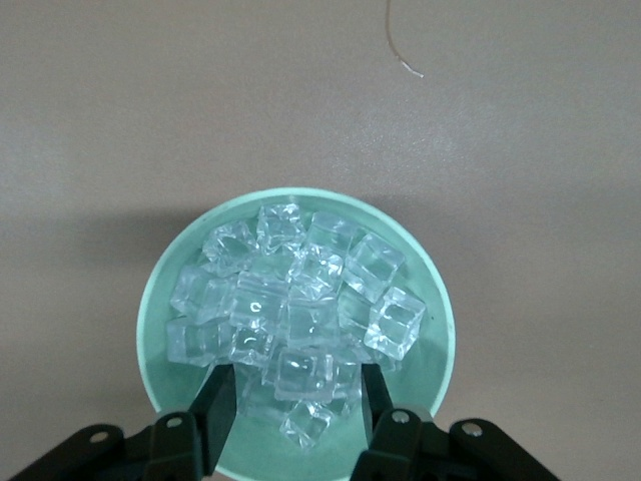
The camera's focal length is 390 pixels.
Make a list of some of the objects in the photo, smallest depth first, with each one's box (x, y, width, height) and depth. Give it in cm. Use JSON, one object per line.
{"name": "clear ice cube", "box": [170, 266, 44, 50], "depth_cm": 17.7}
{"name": "clear ice cube", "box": [202, 220, 56, 57], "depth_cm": 17.7}
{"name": "clear ice cube", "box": [256, 203, 49, 53], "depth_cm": 17.8}
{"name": "clear ice cube", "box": [165, 317, 54, 50], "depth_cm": 18.0}
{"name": "clear ice cube", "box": [305, 211, 53, 46], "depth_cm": 18.0}
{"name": "clear ice cube", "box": [343, 233, 62, 70], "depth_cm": 18.2}
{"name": "clear ice cube", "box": [248, 252, 47, 29], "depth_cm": 18.2}
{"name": "clear ice cube", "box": [364, 288, 62, 73], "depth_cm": 18.3}
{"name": "light green bowl", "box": [137, 187, 318, 294], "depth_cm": 18.4}
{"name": "clear ice cube", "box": [287, 245, 57, 55], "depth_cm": 18.4}
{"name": "clear ice cube", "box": [229, 272, 59, 62], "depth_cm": 18.4}
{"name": "clear ice cube", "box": [229, 328, 44, 40], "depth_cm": 18.6}
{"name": "clear ice cube", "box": [287, 295, 53, 53], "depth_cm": 18.7}
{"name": "clear ice cube", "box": [338, 286, 34, 58], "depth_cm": 18.7}
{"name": "clear ice cube", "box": [237, 377, 57, 48], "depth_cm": 18.8}
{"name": "clear ice cube", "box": [275, 349, 59, 53], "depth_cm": 18.8}
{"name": "clear ice cube", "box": [333, 351, 29, 48], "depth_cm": 18.9}
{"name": "clear ice cube", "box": [279, 401, 55, 50], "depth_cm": 18.9}

